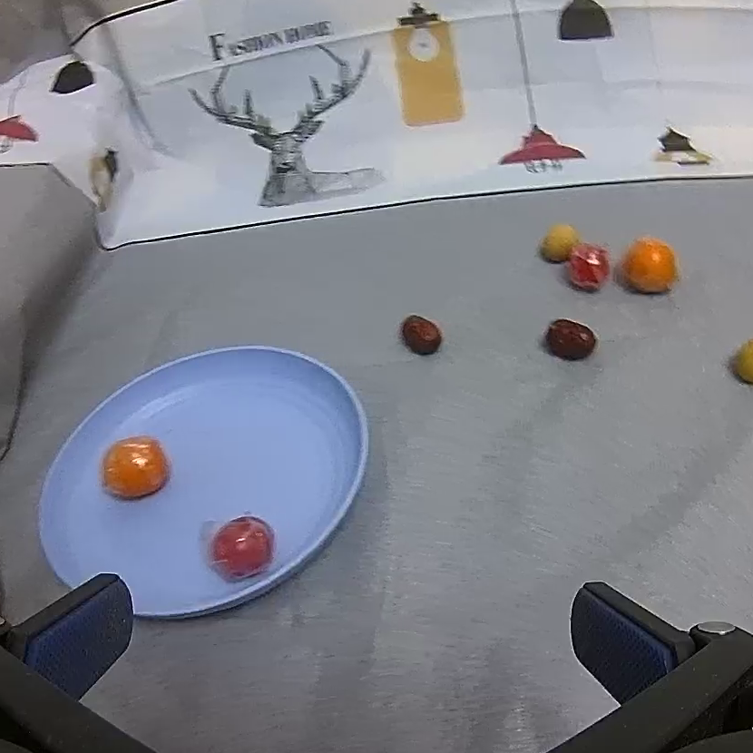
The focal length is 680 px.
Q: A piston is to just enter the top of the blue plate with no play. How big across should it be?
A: 18.4cm
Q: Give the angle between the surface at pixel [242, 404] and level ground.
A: 5°
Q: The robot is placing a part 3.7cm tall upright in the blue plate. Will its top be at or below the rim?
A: No
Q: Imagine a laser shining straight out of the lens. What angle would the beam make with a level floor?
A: 41°
